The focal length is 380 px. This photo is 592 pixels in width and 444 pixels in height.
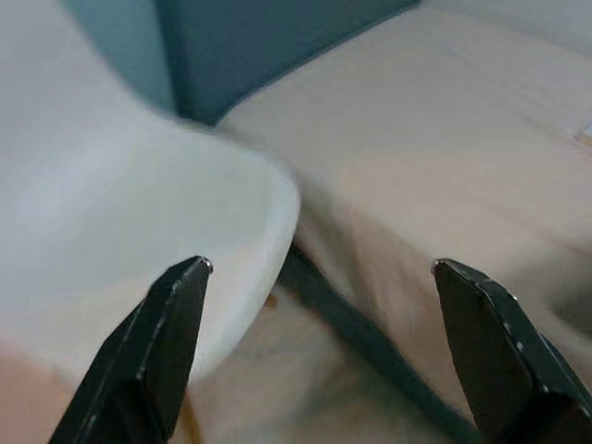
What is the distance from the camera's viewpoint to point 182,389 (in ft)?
0.283

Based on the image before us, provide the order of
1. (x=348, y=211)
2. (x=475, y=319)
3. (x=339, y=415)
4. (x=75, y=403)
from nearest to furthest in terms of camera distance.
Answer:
(x=75, y=403)
(x=475, y=319)
(x=348, y=211)
(x=339, y=415)

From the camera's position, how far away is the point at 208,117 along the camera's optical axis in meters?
0.819

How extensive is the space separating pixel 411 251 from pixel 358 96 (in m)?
0.373

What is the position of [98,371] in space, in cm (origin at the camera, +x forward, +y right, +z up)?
(6.8, -3.7, -2.8)

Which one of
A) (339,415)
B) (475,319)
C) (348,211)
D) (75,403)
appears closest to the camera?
(75,403)

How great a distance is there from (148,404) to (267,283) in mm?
382

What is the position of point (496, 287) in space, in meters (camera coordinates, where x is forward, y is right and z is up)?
(0.086, 0.046, -0.016)

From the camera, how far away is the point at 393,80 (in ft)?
2.667

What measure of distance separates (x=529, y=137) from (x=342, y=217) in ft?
1.423

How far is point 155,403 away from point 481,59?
1.017 m

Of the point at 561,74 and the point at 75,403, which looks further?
the point at 561,74

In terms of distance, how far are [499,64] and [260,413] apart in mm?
952

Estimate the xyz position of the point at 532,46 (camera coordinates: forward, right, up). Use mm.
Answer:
(935, 584, 434)

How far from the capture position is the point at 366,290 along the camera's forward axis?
2.258 feet

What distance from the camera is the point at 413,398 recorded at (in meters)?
0.835

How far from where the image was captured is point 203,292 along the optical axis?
10.7cm

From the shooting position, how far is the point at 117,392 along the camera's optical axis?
0.065 metres

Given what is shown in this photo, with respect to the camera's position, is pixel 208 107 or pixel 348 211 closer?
pixel 348 211

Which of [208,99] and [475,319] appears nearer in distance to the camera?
[475,319]

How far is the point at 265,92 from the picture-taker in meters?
0.793

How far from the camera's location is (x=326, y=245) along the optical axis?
0.731 metres

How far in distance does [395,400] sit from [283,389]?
24.6 cm
